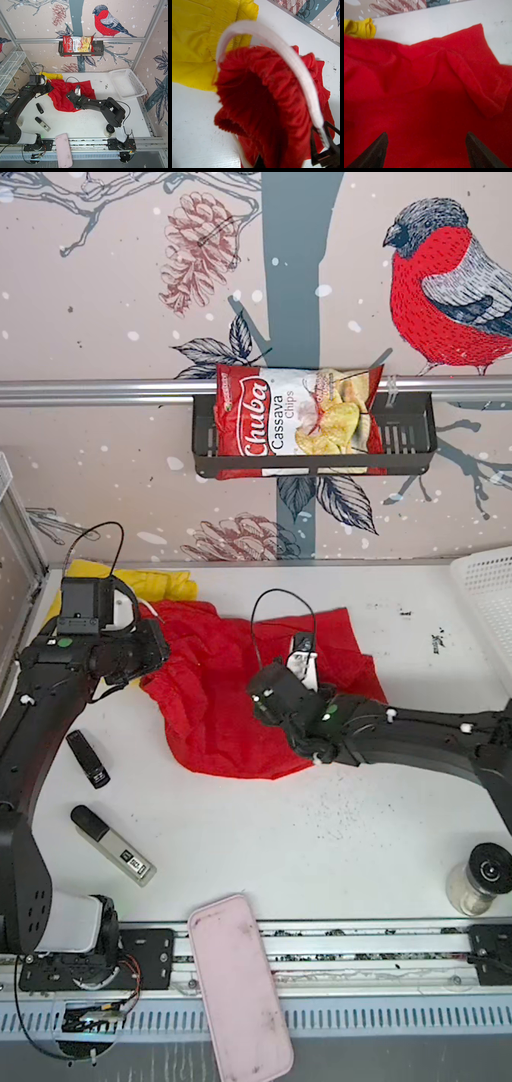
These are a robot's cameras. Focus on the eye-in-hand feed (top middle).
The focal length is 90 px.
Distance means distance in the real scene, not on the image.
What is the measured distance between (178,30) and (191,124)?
0.583ft

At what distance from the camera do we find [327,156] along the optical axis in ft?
0.535

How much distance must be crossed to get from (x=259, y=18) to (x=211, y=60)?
0.202 m

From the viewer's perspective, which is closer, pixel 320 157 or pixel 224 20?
pixel 320 157

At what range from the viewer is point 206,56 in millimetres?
224

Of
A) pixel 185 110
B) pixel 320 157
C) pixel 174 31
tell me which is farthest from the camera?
pixel 185 110

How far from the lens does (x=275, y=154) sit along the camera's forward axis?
2.59 inches

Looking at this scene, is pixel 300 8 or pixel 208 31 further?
pixel 300 8

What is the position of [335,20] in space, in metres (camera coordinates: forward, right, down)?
(0.379, 0.377, -0.281)

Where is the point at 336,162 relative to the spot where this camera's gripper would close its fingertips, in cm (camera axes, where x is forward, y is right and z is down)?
(5.5, 12.8, 8.5)

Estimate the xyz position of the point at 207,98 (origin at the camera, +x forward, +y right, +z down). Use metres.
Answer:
(0.247, -0.110, 0.031)

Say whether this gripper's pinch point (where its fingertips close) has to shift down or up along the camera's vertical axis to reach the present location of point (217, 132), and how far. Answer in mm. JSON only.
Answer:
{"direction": "down", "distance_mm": 57}

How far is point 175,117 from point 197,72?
0.096 m

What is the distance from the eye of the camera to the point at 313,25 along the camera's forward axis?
1.392ft

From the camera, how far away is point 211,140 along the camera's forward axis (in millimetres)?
241

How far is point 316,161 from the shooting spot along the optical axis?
0.578 ft

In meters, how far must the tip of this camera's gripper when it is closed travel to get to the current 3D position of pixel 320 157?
0.167

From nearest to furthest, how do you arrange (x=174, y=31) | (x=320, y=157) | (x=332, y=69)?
(x=320, y=157)
(x=174, y=31)
(x=332, y=69)

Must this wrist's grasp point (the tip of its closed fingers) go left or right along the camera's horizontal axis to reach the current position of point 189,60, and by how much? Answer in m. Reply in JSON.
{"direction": "left", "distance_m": 0.148}

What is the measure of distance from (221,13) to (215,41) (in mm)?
72

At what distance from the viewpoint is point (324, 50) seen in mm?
410

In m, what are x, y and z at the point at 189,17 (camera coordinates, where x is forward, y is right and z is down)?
(0.218, -0.130, -0.126)

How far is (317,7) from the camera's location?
0.347 meters

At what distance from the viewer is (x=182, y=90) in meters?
0.236

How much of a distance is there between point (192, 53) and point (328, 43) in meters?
0.564

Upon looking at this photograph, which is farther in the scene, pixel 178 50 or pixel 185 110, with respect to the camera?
pixel 185 110

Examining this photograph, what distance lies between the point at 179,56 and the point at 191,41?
0.034m
